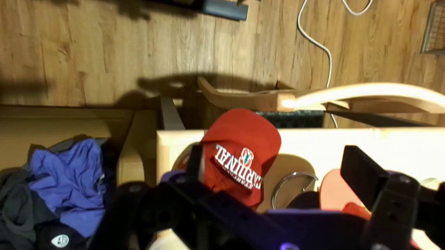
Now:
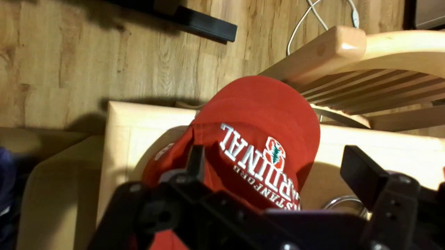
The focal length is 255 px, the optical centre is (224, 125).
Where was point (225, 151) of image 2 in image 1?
[218, 160]
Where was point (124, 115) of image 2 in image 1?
[165, 139]
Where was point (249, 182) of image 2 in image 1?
[230, 175]
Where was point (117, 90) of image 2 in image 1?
[150, 70]
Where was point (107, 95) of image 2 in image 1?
[142, 75]
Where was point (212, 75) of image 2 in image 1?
[227, 51]
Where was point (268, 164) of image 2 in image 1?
[241, 165]
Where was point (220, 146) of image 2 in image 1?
[215, 157]
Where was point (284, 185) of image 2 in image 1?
[249, 175]
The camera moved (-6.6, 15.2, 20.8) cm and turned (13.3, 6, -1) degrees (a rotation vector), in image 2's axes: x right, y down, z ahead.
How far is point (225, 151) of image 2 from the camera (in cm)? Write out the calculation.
Match in image 1: (218, 160)
Lens distortion: small
Without the rotation = (218, 160) rotated by (-13.3, -6, 1) degrees = (189, 224)
Parallax in y = 224 - 151 = 73 px
Pixels from centre = 224 - 125 = 99 px
Depth = (focal length * move down - pixels from centre * move ahead) / parallax = (255 * 15.2 - 99 * 20.8) / 73 = (3876 - 2059.2) / 73 = 1816.8 / 73 = 24.9 cm
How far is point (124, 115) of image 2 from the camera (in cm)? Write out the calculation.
Match in image 1: (165, 139)
Lens distortion: small
Without the rotation = (165, 139) rotated by (-13.3, -6, 1) degrees = (132, 200)
Parallax in y = 200 - 115 = 85 px
Pixels from centre = 200 - 125 = 75 px
Depth = (focal length * move down - pixels from centre * move ahead) / parallax = (255 * 15.2 - 75 * 20.8) / 85 = (3876 - 1560) / 85 = 2316 / 85 = 27.2 cm
